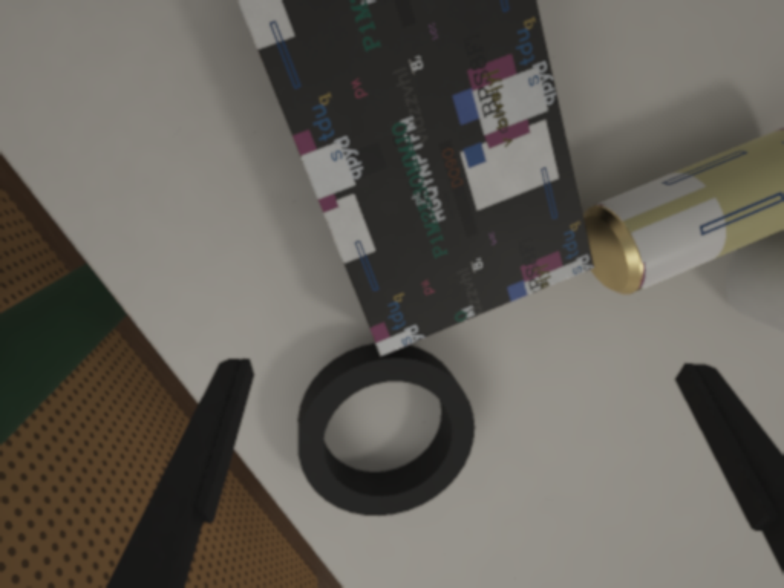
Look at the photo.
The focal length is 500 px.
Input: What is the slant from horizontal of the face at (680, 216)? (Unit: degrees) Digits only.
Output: 29
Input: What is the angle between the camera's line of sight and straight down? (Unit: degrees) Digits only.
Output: 20
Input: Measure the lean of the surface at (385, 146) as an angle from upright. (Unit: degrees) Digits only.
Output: 90
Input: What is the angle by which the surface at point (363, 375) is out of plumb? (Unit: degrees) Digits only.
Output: 90
